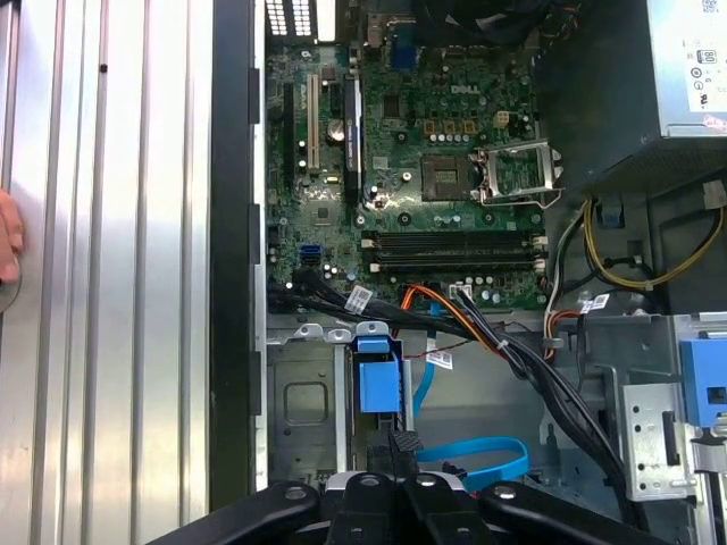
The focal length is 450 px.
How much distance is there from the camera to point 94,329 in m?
0.39

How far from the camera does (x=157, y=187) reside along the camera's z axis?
0.40 metres

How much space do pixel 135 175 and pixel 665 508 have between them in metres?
0.47

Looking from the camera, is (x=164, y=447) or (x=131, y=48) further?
(x=131, y=48)

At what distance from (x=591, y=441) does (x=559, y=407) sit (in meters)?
0.03

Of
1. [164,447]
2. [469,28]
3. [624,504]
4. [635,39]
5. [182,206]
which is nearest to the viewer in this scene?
[624,504]

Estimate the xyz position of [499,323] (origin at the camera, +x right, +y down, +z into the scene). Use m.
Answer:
(0.120, 0.038, 0.394)

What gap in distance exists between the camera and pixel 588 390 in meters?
0.33

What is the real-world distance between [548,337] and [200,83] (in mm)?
385

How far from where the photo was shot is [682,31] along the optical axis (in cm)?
27.3

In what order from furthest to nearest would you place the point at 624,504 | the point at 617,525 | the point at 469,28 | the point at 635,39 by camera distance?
the point at 469,28 → the point at 635,39 → the point at 624,504 → the point at 617,525

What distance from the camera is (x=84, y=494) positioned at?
14.57 inches

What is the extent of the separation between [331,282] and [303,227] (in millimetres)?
53

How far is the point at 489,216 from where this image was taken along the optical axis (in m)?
0.40

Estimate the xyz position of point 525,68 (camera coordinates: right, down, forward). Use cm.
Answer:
(15.3, -19.6, 41.6)

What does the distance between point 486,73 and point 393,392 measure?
12.63 inches

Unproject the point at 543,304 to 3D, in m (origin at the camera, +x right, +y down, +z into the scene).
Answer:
(0.159, 0.022, 0.393)

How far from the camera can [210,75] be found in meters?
0.24

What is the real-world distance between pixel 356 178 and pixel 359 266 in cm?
8.6

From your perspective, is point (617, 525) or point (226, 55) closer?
point (617, 525)

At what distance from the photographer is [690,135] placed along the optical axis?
26.5cm

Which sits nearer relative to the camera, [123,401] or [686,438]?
[686,438]

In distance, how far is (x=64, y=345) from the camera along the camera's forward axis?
0.38 m
